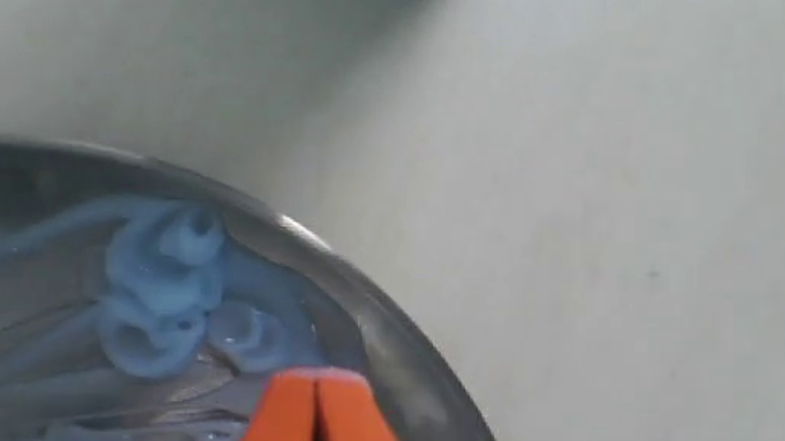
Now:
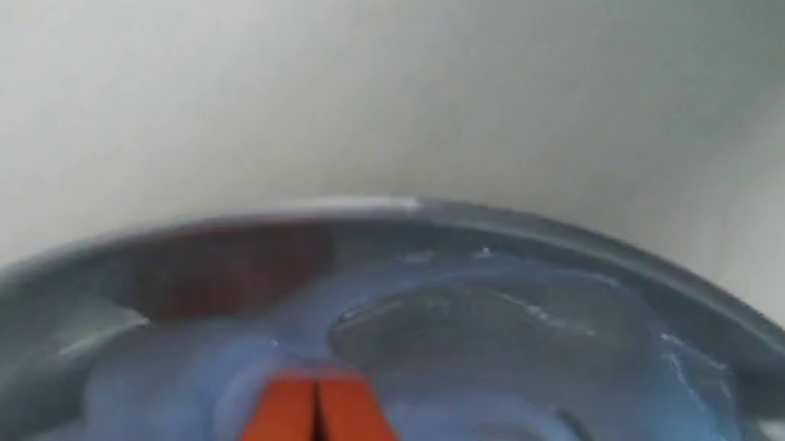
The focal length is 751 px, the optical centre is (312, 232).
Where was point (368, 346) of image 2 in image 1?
[42, 270]
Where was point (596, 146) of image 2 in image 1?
[210, 133]
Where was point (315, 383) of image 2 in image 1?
on the gripper
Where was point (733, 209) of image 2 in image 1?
[319, 171]
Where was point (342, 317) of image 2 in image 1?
[20, 250]
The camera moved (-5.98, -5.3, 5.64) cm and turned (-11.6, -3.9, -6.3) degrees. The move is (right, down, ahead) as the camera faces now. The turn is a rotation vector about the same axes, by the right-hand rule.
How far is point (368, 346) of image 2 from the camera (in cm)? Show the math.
Match in image 1: (42, 270)
Lens distortion: small
With the camera's turn undone = (42, 270) rotated by (11.6, 3.9, 6.3) degrees = (101, 91)
Shift in x = 101 - 368 = -267 px
Pixels from centre = 101 - 312 = -211 px
Depth = (focal length * move right - pixels from centre * move ahead) / shift = (751 * (-5.98) - (-211) * 5.64) / (-267) = (-4490.98 - (-1190.04)) / (-267) = -3300.94 / (-267) = 12.4 cm
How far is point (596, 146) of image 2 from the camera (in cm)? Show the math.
Match in image 1: (210, 133)
Lens distortion: small
With the camera's turn undone = (210, 133) rotated by (11.6, 3.9, 6.3) degrees = (278, -35)
Shift in x = 278 - 596 = -318 px
Pixels from centre = 278 - 312 = -34 px
Depth = (focal length * move right - pixels from centre * move ahead) / shift = (751 * (-5.98) - (-34) * 5.64) / (-318) = (-4490.98 - (-191.76)) / (-318) = -4299.22 / (-318) = 13.5 cm
